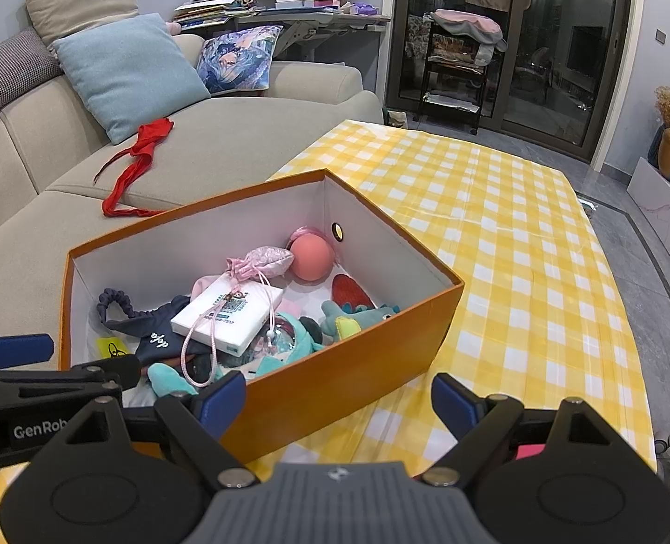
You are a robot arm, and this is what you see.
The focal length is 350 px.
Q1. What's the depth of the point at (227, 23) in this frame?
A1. 1109mm

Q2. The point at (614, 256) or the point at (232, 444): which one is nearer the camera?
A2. the point at (232, 444)

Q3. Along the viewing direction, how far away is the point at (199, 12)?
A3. 1080mm

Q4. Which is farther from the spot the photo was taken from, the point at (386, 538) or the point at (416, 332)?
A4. the point at (416, 332)

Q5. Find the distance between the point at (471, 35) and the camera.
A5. 1572mm

